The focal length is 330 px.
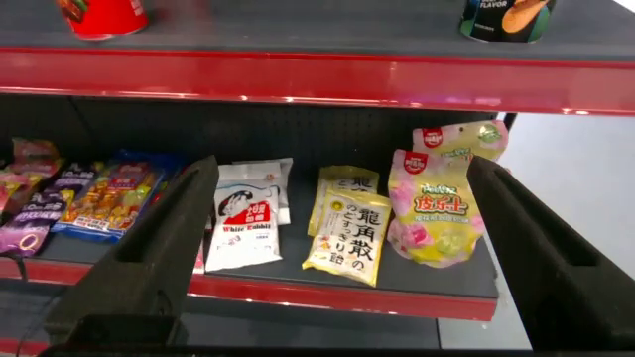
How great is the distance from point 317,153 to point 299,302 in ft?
1.066

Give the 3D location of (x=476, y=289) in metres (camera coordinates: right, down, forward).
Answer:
(0.275, 0.190, 0.565)

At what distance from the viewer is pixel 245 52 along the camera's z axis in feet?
0.877

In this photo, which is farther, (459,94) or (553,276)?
(459,94)

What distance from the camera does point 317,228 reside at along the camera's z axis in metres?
0.643

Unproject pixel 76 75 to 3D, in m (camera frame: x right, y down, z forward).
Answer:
(-0.213, -0.092, 0.287)

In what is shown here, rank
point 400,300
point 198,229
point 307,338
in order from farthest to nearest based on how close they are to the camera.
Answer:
point 307,338 > point 400,300 > point 198,229

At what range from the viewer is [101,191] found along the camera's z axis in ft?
2.290

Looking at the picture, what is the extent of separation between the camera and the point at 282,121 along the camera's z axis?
0.693 meters

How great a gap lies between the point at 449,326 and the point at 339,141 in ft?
2.177

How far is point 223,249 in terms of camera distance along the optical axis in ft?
1.987

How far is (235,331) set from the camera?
2.993 feet

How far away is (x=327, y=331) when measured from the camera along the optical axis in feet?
2.971

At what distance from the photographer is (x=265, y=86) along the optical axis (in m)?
0.274

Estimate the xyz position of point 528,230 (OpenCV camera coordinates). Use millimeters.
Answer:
(57, 14, 89)

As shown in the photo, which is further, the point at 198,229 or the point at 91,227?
the point at 91,227

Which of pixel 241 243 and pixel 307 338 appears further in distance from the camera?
pixel 307 338

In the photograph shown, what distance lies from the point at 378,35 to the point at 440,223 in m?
0.355

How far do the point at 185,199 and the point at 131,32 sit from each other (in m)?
0.272

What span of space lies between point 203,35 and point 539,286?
30.5cm

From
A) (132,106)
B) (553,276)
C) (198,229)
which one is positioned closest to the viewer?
(553,276)

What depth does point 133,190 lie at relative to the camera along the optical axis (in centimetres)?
69.6

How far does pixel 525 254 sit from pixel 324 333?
0.911 metres
